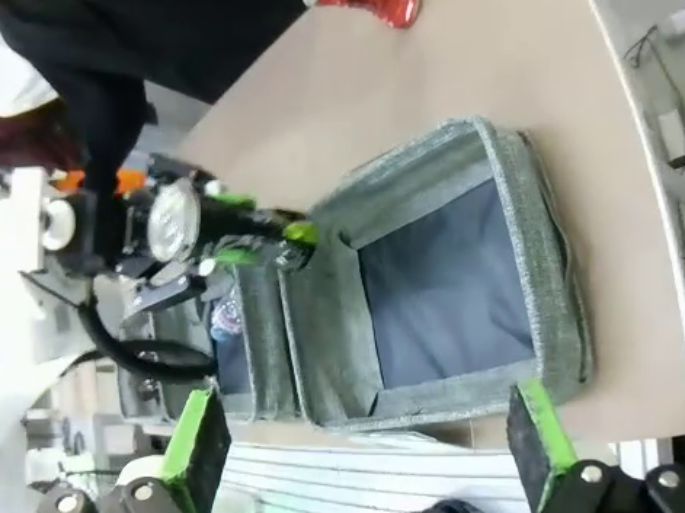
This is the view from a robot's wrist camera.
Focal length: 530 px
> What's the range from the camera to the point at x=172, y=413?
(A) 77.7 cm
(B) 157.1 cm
A
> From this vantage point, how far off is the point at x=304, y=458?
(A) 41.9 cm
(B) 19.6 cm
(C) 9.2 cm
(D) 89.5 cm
D
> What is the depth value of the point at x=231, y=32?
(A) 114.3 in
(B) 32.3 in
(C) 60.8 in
B
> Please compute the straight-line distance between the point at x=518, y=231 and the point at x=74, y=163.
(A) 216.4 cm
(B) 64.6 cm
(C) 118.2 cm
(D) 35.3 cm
A
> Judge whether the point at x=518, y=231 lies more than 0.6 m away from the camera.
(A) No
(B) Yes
A
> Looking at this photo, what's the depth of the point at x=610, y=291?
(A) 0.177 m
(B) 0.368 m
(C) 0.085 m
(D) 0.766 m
B
